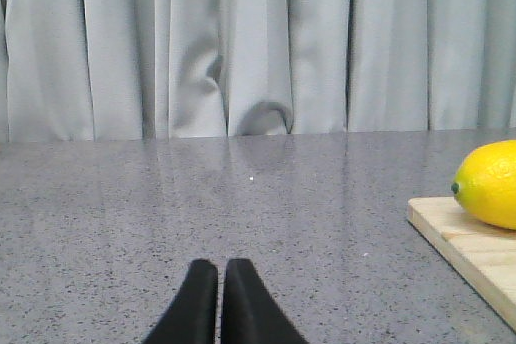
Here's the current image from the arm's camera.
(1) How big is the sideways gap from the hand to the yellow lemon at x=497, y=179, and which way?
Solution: 189 mm to the right
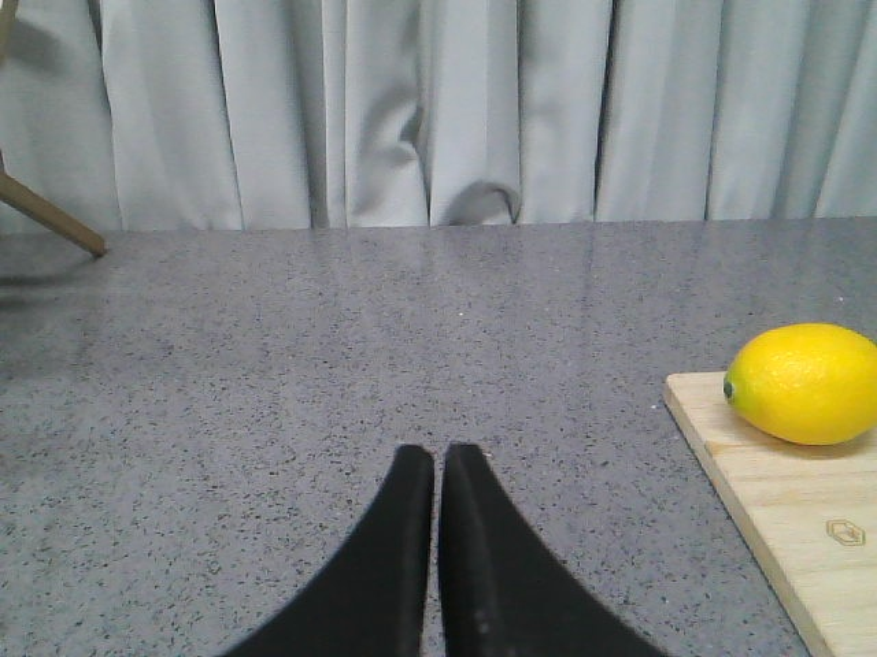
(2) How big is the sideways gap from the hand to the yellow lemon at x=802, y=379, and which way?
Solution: 188 mm to the right
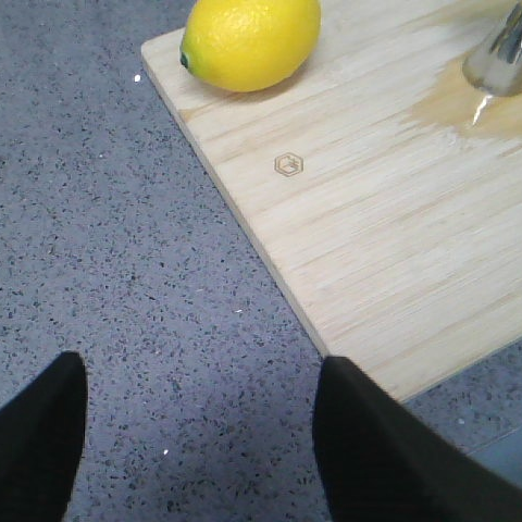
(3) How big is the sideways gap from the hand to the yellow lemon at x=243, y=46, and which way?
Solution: 25 mm to the right
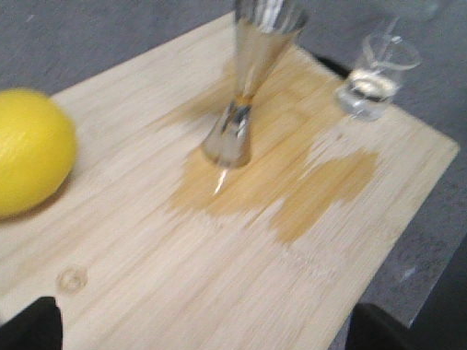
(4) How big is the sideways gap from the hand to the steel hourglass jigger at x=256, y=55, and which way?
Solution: 33 mm to the right
